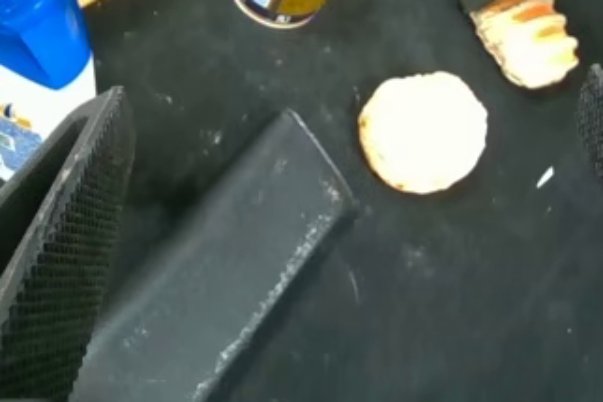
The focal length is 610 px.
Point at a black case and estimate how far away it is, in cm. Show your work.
Location: (218, 281)
Edges: (161, 253), (262, 324)
Apparent size = √((262 − 161)² + (324 − 253)²) = 123 px
True size ≈ 6.0 cm
Distance = focal length × true size ÷ apparent size = 610 × 6.0 ÷ 123 = 29.8 cm
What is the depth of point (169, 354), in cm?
27.0
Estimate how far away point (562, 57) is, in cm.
43.4
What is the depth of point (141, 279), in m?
0.28
